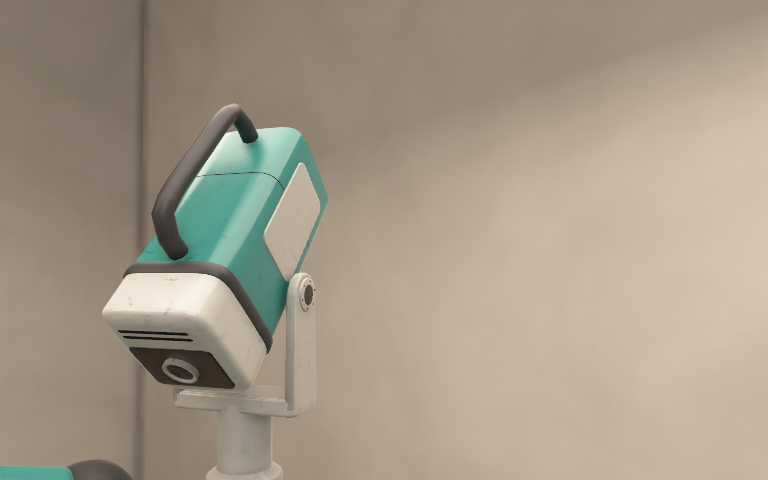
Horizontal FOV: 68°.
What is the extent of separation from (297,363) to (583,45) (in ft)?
3.21

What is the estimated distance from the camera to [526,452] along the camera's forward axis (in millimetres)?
1187

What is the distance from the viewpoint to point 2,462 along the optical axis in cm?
171.9

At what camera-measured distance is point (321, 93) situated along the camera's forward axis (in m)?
1.57

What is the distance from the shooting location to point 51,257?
184.4 centimetres

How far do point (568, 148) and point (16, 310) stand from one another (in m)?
1.67

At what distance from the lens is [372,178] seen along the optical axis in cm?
145.1

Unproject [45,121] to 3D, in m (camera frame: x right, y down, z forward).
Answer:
(-1.087, -0.381, 1.839)

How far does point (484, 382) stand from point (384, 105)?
0.71 meters

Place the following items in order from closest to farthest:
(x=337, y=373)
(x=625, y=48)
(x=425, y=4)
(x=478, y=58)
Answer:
1. (x=625, y=48)
2. (x=478, y=58)
3. (x=425, y=4)
4. (x=337, y=373)

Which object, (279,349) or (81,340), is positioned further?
(81,340)

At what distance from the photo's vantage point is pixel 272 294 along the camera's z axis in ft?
1.34

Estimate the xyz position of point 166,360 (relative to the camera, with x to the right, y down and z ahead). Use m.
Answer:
(-0.140, 0.078, 0.369)

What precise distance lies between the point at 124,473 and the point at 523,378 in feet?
2.73

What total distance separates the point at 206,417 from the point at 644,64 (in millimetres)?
1581

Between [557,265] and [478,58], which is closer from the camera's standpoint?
[557,265]

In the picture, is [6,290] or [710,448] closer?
[710,448]

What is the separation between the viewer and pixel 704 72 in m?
1.01

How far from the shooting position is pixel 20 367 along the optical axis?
5.789ft

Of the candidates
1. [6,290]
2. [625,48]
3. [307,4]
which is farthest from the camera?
[6,290]

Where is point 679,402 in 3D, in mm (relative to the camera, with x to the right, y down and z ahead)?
(525, 289, 1018)

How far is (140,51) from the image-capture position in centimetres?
210.7

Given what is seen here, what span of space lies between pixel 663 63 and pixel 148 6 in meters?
1.82
